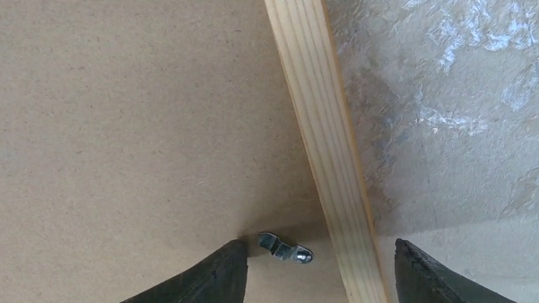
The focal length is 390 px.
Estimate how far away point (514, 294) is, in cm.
17.3
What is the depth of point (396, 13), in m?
0.120
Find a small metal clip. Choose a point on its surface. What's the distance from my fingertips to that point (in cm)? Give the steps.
Where the fingertips would meet: pixel (321, 251), depth ~ 14.8 cm
Small metal clip: pixel (286, 252), depth ~ 15.8 cm
Ahead = object depth - fingertip depth = 15.8 - 14.8 = 1.0 cm
Right of the fingertips ~ -1.4 cm
Down from the fingertips ~ 0.2 cm
Straight-line distance = sqrt(ahead**2 + right**2 + down**2) = sqrt(1.0**2 + (-1.4)**2 + 0.2**2) = 1.7 cm
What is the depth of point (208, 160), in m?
0.145
